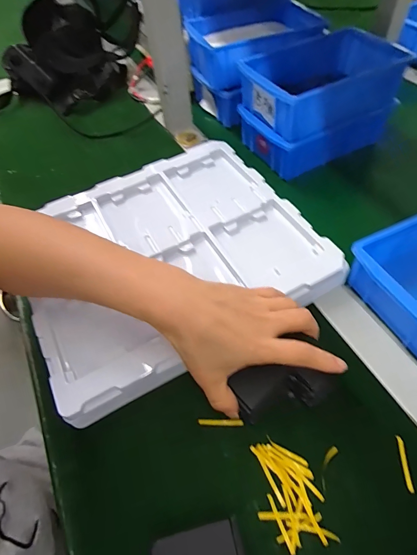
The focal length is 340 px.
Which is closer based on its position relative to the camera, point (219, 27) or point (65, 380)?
point (65, 380)

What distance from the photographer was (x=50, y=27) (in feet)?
2.211

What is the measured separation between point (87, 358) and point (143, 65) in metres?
0.651

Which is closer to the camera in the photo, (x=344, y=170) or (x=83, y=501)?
(x=83, y=501)

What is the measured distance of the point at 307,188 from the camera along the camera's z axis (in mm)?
569

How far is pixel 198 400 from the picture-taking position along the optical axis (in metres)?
0.317

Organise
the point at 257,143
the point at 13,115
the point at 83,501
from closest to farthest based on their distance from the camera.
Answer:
the point at 83,501, the point at 257,143, the point at 13,115

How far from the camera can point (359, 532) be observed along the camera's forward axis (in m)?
0.253

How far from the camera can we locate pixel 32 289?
0.302m

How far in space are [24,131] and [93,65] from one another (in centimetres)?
22.3

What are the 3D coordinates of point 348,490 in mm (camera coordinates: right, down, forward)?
(113, 173, 273)

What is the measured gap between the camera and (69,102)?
2.121 feet

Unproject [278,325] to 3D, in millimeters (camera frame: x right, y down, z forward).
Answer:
(60, 41, 289)

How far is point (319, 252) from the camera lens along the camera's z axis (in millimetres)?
377

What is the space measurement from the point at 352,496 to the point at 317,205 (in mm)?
439

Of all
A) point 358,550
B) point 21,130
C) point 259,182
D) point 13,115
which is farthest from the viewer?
point 13,115

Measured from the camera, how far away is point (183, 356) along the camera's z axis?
0.269 m

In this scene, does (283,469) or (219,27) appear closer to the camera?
(283,469)

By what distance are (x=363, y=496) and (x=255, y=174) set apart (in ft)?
1.241

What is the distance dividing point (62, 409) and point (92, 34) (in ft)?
2.586

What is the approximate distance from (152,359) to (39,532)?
0.488 ft

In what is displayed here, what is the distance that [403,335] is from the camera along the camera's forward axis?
1.092 ft

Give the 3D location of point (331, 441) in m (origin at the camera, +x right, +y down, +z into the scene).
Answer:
(0.109, 0.146, 0.298)
